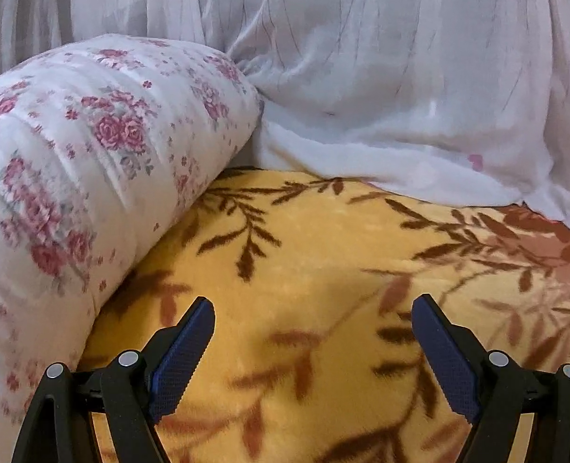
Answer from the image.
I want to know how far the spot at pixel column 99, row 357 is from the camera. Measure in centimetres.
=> 21.9 centimetres.
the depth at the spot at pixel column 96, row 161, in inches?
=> 7.5 inches.
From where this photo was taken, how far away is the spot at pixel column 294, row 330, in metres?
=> 0.243 metres.
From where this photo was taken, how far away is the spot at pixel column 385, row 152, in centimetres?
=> 44.6 centimetres.
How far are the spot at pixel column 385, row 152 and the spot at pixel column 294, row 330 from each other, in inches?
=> 13.3 inches.
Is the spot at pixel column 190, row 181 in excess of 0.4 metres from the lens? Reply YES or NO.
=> NO.
